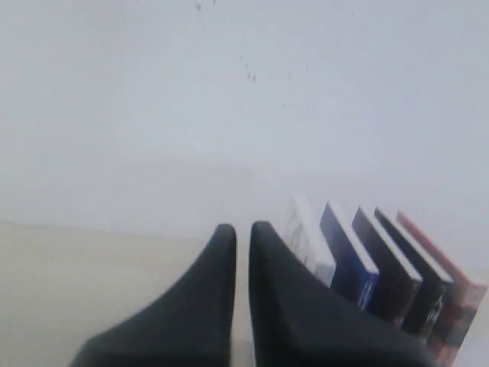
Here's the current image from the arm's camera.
To be level with the blue book at (347, 255), the gripper must still advance 197 mm.
From the hand's current position, the blue book at (347, 255) is to the right.
